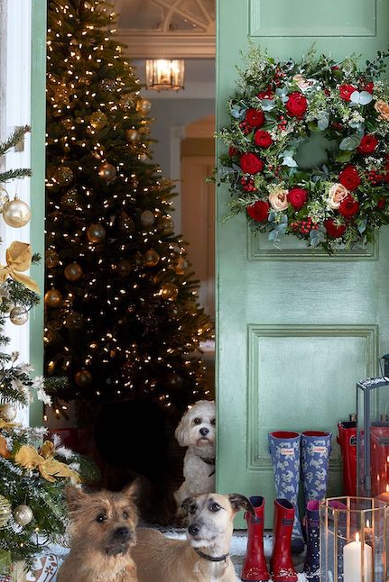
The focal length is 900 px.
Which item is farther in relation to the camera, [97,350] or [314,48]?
[97,350]

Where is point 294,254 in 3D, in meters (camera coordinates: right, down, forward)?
(0.46, -0.17, 4.09)

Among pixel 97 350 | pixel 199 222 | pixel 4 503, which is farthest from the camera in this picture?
pixel 199 222

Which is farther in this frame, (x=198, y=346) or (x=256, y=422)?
(x=198, y=346)

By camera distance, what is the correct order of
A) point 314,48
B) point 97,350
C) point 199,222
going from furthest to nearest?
point 199,222 > point 97,350 > point 314,48

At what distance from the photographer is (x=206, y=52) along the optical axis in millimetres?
9197

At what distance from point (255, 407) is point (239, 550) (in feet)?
2.10

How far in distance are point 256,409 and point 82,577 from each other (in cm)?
159

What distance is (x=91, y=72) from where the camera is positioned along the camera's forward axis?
5.75 meters

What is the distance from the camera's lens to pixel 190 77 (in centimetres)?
1054

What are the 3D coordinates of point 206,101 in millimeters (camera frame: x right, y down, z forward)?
(141, -2270, 10709)

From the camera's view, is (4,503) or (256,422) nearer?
(4,503)

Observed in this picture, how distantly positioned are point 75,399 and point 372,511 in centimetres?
293

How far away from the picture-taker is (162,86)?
29.9ft

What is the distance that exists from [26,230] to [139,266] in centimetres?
167

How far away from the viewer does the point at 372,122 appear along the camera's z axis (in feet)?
12.4

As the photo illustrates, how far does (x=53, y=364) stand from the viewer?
546 cm

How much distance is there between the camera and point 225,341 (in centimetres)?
410

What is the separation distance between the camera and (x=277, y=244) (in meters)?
4.06

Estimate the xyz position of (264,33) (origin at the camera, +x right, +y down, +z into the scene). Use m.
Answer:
(0.32, -1.16, 4.04)

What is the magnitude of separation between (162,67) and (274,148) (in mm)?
5635

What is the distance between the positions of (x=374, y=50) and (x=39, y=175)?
64.6 inches

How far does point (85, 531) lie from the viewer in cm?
269
